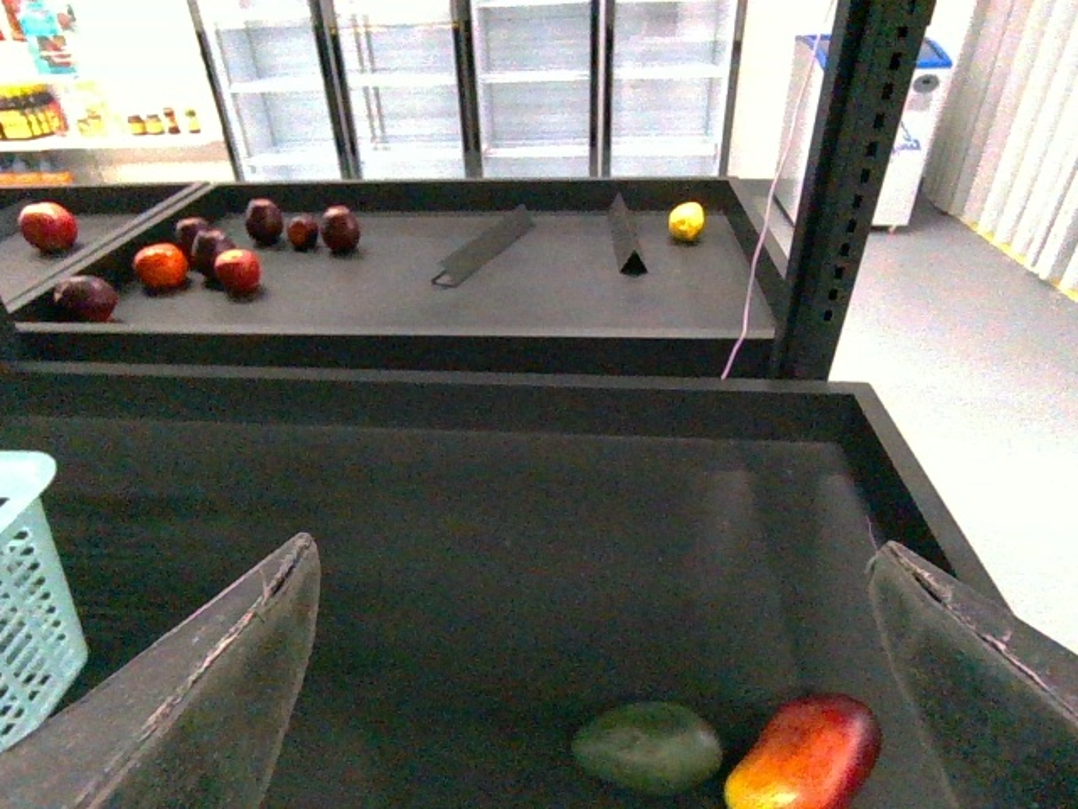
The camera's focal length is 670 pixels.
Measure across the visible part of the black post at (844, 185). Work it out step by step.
True size ≈ 7.2 cm
Edge pixels: (807, 174), (878, 195)
Apparent size = √((878 - 807)² + (195 - 174)²) = 74 px
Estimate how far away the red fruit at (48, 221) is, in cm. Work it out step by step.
True size ≈ 10.5 cm
Edge pixels: (48, 203), (48, 251)
Apparent size = 251 - 203 = 48 px
Depth = focal length · true size / apparent size = 670 · 10.5 / 48 = 146.6 cm
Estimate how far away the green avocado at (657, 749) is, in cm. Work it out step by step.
True size ≈ 9.9 cm
Edge pixels: (573, 749), (720, 749)
Apparent size = 720 - 573 = 147 px
Depth = focal length · true size / apparent size = 670 · 9.9 / 147 = 45.1 cm
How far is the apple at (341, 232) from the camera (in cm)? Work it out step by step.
True size ≈ 9.4 cm
Edge pixels: (341, 206), (341, 253)
Apparent size = 253 - 206 = 47 px
Depth = focal length · true size / apparent size = 670 · 9.4 / 47 = 134.0 cm
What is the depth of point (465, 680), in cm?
53.8
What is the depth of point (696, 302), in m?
1.102
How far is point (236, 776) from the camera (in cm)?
7.7
